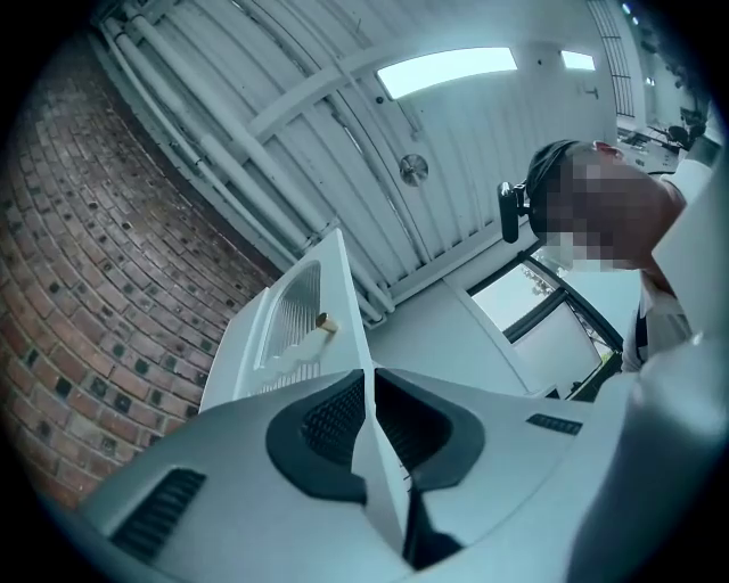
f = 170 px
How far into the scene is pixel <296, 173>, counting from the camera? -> 1116 mm.
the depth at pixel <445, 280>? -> 1728 mm.
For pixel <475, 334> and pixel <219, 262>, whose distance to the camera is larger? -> Pixel <475, 334>.
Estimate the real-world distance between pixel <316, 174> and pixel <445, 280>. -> 1570 mm.
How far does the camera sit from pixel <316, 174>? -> 1152 mm.
